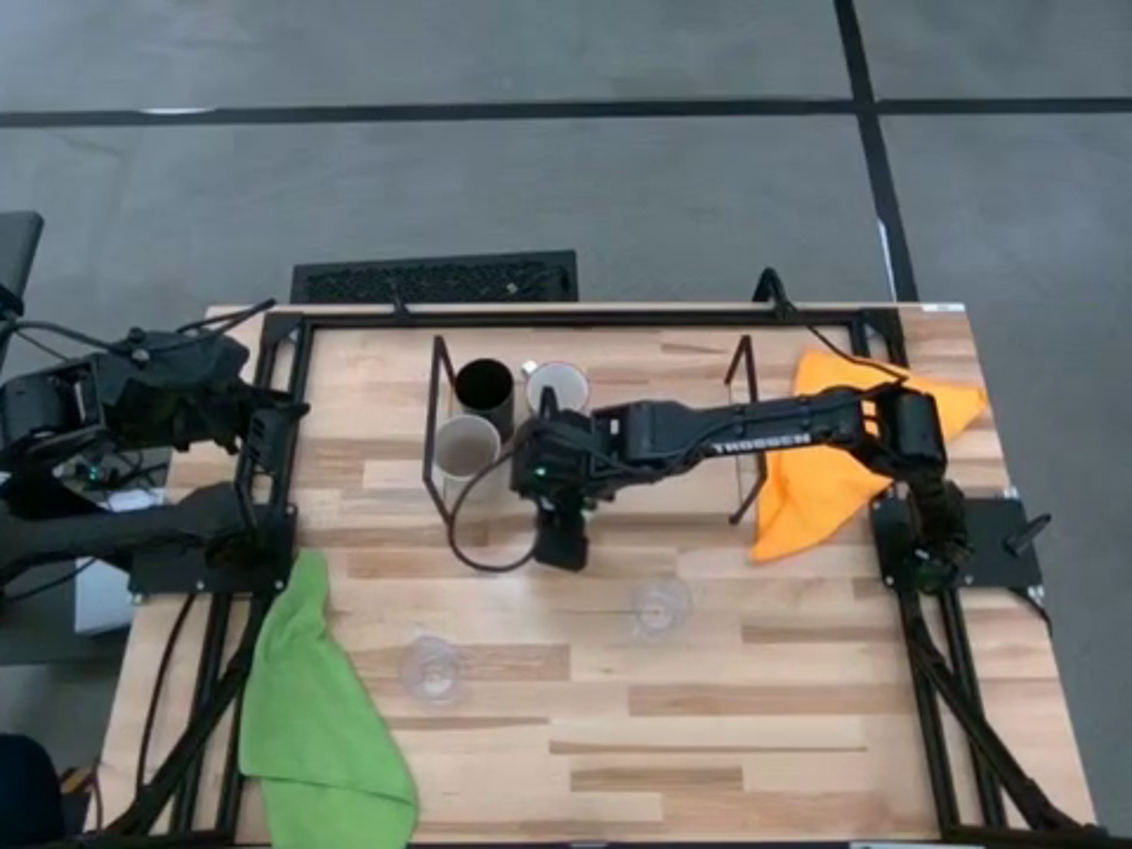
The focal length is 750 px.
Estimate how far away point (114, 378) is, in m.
0.628
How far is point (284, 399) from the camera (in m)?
0.840
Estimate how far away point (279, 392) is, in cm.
83.2
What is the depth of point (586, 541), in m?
0.858
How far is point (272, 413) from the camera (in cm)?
72.7
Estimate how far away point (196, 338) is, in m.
0.740
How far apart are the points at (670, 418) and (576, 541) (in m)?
0.207
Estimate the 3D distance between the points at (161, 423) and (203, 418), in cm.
4.0
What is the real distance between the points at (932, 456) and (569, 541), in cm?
38.4
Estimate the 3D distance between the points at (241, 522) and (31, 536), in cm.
20.9
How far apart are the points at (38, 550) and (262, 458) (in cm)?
29.3
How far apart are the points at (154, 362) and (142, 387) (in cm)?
2.4
